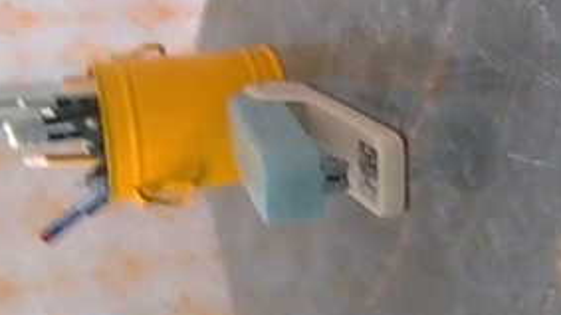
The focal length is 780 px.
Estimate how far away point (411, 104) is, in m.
0.34
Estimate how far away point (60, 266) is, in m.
0.79
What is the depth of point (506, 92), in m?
0.27
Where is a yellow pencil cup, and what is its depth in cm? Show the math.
Pixel: (163, 102)
Opposite edges: (186, 56), (186, 197)
Apparent size = 197 - 56 = 141 px
Real size ~ 8.9 cm
Depth = focal length * real size / apparent size = 780 * 8.9 / 141 = 49.2 cm
